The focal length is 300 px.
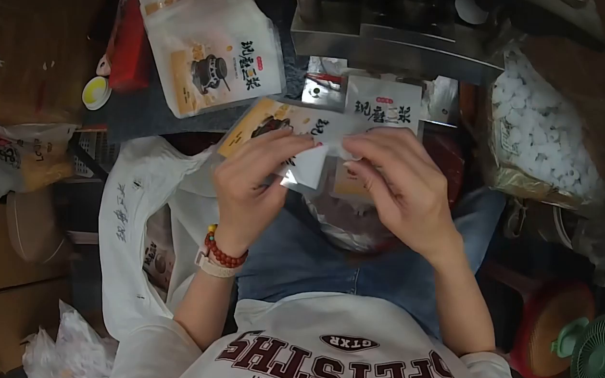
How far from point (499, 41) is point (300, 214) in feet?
1.413

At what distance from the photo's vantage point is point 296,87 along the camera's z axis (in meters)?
0.394

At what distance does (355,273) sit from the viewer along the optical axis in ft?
1.639

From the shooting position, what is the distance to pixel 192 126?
1.323ft

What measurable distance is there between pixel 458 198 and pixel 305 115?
1.284 feet

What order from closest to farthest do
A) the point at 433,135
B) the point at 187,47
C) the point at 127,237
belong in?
the point at 187,47 → the point at 127,237 → the point at 433,135

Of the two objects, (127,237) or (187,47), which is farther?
(127,237)

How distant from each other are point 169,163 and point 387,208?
380 millimetres

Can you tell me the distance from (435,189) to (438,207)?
1.5 centimetres

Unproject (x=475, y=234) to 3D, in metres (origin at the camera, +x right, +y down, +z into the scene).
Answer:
(0.326, 0.081, 0.487)

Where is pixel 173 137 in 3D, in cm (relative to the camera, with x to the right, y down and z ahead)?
(-56.6, -23.3, 120.4)

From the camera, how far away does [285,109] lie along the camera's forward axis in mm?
345

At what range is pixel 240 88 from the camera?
392mm

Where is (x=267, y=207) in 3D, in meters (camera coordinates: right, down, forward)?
(-0.033, 0.018, 0.277)

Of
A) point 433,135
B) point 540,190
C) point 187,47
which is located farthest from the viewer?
point 433,135

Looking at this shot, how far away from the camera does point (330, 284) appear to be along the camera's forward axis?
0.468 metres

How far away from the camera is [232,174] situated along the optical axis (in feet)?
0.858

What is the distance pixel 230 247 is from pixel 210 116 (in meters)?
0.205

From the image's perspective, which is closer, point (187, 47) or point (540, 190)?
point (540, 190)

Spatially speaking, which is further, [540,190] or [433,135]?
[433,135]

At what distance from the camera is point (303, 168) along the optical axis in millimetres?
275

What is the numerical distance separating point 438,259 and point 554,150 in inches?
9.94

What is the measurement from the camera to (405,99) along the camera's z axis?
33.1 cm
